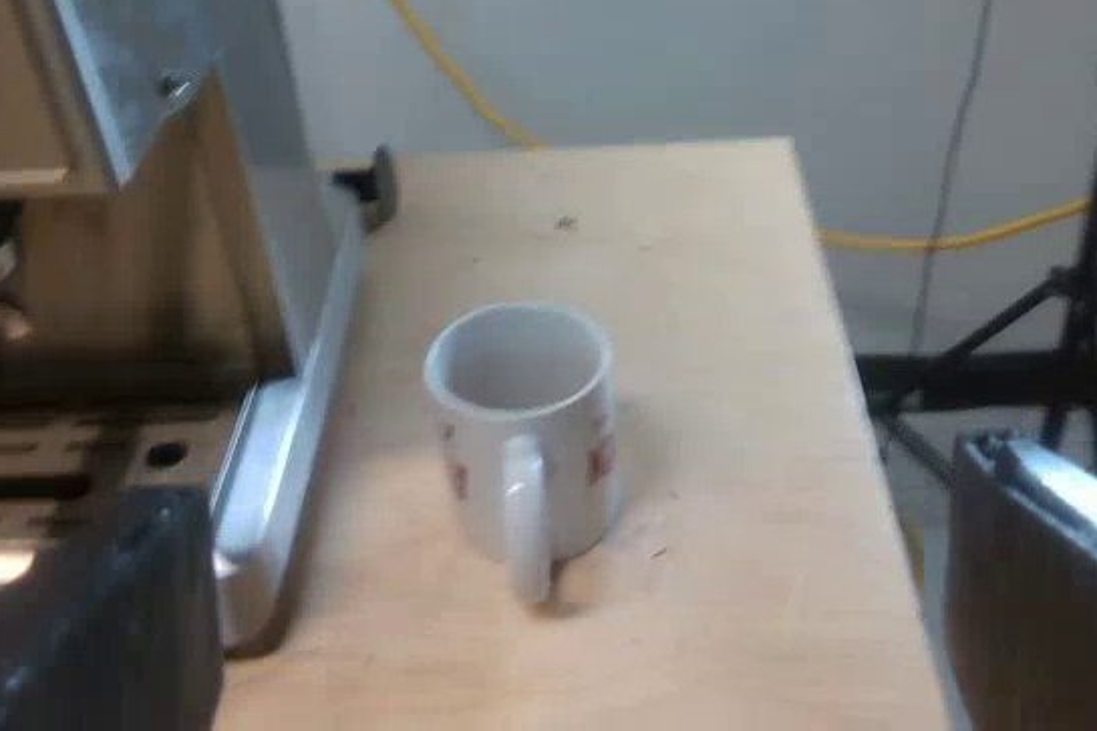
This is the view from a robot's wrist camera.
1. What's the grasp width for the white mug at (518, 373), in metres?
About 0.075 meters.
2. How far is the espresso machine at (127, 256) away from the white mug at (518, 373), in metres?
About 0.188 meters.
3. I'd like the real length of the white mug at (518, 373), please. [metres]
About 0.136 meters.
